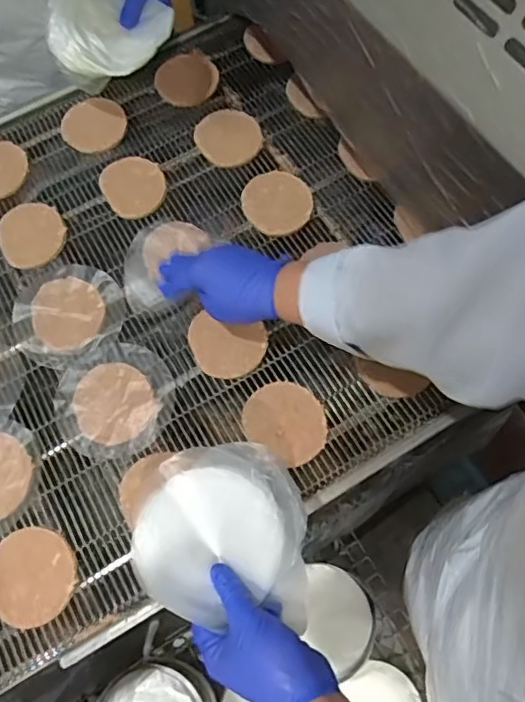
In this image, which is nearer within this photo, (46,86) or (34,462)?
(34,462)

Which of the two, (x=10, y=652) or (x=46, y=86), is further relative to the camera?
(x=46, y=86)

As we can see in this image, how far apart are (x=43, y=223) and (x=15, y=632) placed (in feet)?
1.42

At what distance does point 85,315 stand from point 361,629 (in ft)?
1.67

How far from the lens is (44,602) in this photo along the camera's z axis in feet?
1.69

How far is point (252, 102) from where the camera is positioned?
2.423ft

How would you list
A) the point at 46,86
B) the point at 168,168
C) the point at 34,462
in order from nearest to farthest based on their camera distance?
the point at 34,462
the point at 168,168
the point at 46,86

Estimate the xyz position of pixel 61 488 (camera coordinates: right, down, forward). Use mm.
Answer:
(-199, 136, 558)

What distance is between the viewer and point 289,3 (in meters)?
0.60

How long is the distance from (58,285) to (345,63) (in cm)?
38.8

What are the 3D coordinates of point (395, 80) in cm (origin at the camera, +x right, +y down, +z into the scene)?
(12.1, -24.4, 51.0)

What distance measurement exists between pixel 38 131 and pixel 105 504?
0.51 meters

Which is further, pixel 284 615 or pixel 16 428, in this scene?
pixel 16 428

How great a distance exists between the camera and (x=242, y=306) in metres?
0.54

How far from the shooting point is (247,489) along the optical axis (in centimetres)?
48.0

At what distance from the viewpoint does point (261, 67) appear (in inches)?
29.99

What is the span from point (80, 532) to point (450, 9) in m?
0.56

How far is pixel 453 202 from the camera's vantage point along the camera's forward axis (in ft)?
1.69

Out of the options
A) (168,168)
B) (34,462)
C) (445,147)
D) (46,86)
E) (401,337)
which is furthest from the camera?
(46,86)

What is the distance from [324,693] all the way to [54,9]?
0.76m

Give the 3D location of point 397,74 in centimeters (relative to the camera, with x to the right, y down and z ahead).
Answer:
(12.1, -24.6, 50.2)

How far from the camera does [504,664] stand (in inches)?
8.80

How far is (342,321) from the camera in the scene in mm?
468
